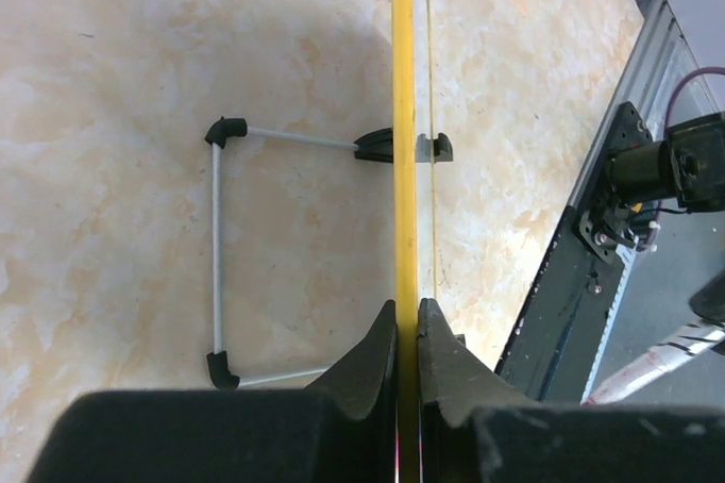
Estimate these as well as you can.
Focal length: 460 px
Straight-line range from the fingertips to the marker: 10.2 centimetres.
